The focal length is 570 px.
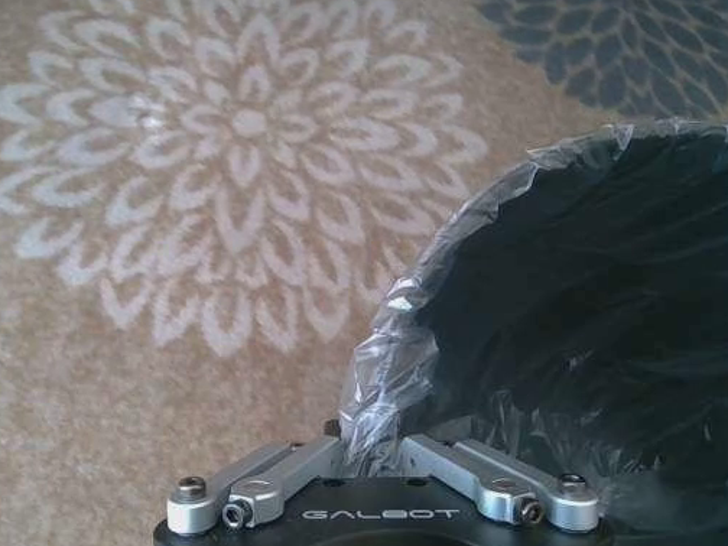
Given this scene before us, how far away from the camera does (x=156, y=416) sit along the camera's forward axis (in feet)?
1.39

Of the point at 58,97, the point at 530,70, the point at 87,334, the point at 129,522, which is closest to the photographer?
the point at 129,522

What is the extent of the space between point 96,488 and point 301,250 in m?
0.25

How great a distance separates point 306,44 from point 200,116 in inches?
5.44

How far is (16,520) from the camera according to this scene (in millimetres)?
380

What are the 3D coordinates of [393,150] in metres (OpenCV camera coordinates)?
(0.028, -0.117, 0.555)

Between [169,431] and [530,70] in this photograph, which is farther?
[530,70]

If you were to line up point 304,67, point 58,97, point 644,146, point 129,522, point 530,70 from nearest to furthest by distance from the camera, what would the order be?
point 644,146, point 129,522, point 58,97, point 304,67, point 530,70

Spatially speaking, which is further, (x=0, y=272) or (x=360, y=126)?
(x=360, y=126)

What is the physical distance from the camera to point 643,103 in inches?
24.98

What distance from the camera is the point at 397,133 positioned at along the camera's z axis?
56.3cm

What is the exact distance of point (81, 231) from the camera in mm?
468

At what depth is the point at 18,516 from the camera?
381 mm

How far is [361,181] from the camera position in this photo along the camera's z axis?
0.54m

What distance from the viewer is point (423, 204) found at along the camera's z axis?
0.54 m

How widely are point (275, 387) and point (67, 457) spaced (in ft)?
0.53

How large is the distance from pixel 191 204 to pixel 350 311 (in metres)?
0.17

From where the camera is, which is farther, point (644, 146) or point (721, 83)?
point (721, 83)

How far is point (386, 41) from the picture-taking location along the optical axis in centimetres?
60.4

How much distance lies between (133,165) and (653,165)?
428mm

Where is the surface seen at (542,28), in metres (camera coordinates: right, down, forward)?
(0.196, -0.270, 0.650)

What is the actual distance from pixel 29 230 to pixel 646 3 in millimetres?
707

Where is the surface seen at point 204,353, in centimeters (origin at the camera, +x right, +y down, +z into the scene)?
(-12.8, 6.5, 44.9)
